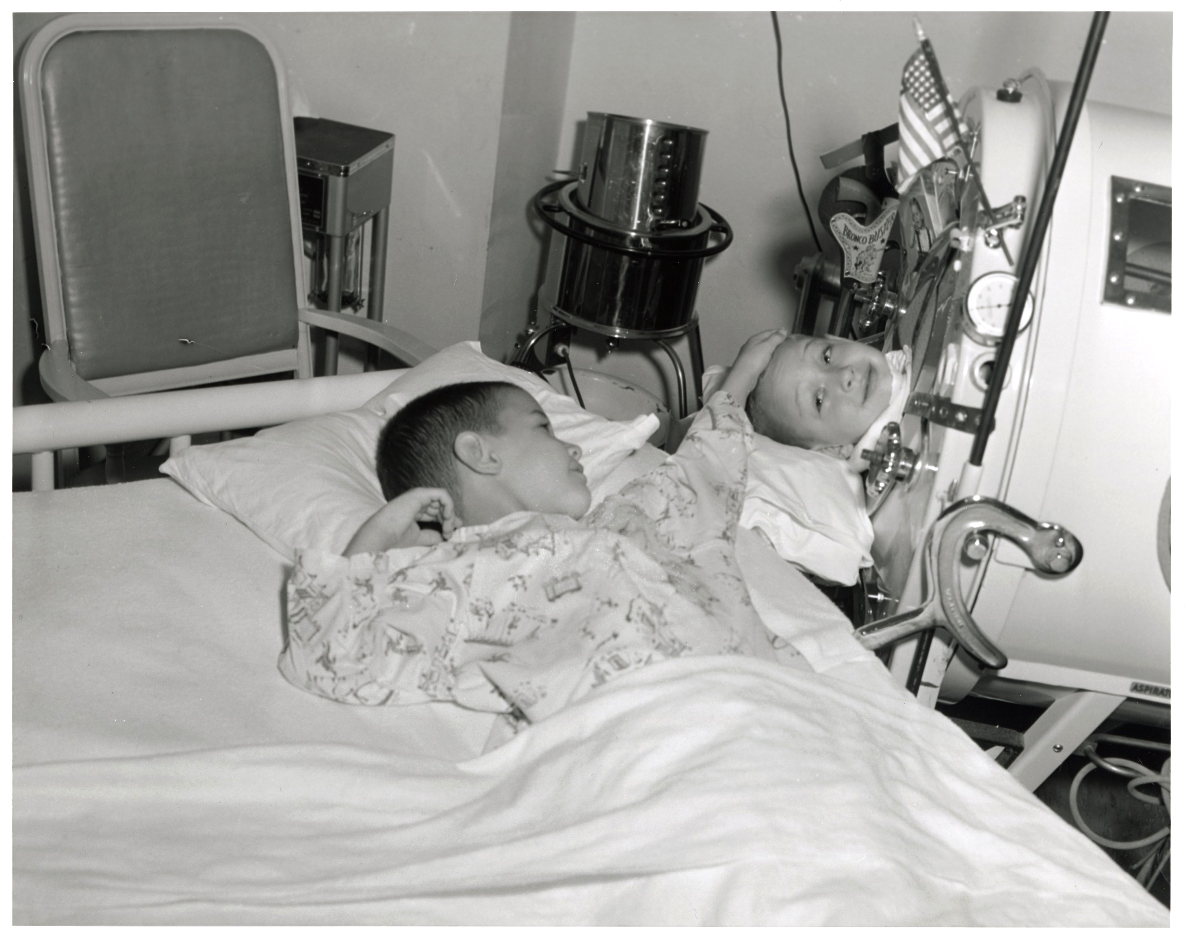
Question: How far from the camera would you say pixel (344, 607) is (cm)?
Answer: 176.7 cm

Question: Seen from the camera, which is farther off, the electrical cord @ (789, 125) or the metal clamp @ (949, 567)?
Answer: The electrical cord

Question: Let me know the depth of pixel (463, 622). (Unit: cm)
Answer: 182.0 cm

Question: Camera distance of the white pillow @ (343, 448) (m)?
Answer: 2.078 m

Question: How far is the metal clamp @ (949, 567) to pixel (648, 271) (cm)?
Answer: 100.4 cm

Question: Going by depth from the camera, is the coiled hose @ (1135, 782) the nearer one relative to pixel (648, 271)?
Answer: Yes

